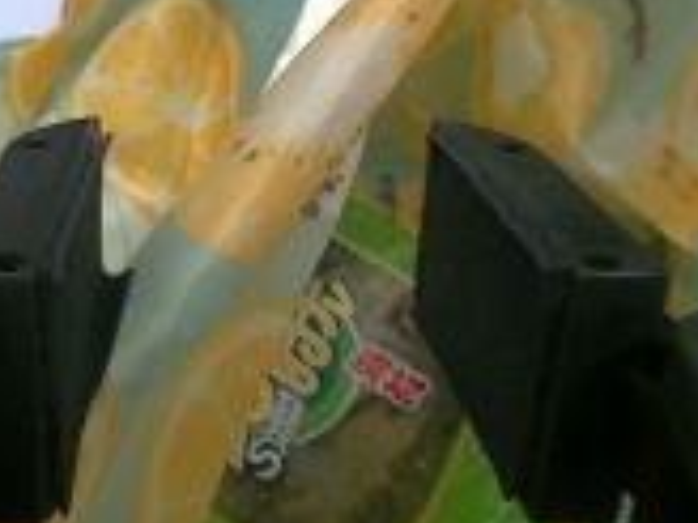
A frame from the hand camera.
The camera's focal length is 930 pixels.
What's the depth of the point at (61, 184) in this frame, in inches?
Roughly 3.4 in.
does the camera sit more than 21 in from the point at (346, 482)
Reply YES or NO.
NO.
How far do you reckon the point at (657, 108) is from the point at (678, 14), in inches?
Roughly 0.8 in.
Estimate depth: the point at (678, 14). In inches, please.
Roughly 7.9 in.
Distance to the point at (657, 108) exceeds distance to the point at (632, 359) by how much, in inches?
Roughly 4.8 in.
